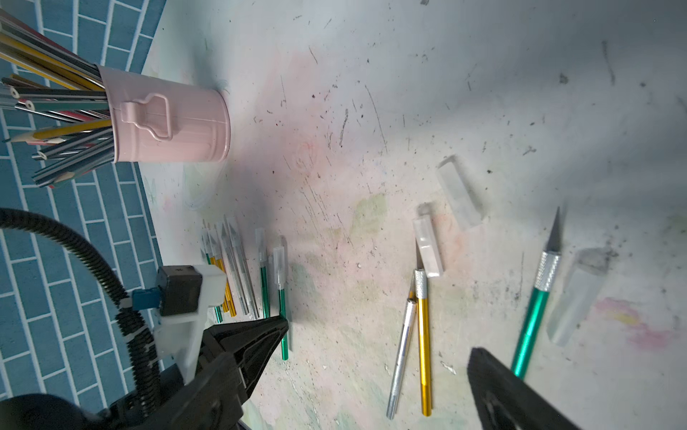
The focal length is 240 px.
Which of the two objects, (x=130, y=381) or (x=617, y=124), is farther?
(x=130, y=381)

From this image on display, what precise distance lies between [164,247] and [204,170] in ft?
1.210

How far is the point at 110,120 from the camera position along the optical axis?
0.771 ft

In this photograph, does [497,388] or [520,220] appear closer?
[497,388]

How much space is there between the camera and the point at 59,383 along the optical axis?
0.541 meters

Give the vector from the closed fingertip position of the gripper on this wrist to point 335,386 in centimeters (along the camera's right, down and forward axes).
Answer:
(-1.3, 12.1, 17.8)

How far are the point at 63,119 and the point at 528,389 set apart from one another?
1.183ft

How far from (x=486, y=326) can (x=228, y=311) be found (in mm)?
414

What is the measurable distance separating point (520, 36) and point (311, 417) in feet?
1.325

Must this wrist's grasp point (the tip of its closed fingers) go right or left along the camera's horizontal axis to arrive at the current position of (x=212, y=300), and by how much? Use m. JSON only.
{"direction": "left", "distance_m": 0.110}

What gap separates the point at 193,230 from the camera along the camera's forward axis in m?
0.471

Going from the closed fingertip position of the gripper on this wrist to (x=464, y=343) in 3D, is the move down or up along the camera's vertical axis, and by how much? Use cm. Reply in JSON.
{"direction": "down", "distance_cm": 2.8}

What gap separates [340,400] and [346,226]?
188mm

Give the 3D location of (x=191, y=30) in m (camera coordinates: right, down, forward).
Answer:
(-0.221, -0.255, 0.343)

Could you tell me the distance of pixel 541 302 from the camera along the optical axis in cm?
13.2

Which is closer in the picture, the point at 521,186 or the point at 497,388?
the point at 497,388

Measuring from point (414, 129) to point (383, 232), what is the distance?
0.077m

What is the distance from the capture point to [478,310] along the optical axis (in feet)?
0.528

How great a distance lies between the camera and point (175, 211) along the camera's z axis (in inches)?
20.55

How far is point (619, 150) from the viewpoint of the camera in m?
0.110

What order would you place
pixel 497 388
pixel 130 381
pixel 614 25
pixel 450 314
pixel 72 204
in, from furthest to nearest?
pixel 130 381, pixel 72 204, pixel 450 314, pixel 614 25, pixel 497 388

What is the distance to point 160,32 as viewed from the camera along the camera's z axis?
1.369 feet

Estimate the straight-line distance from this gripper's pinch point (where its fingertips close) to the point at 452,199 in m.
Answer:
0.111

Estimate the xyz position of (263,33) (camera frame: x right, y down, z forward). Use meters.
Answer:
(-0.086, -0.183, 0.250)

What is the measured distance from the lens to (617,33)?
10.5 centimetres

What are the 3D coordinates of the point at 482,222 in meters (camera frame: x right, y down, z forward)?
(0.085, 0.000, 0.151)

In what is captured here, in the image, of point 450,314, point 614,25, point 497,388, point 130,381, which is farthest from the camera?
point 130,381
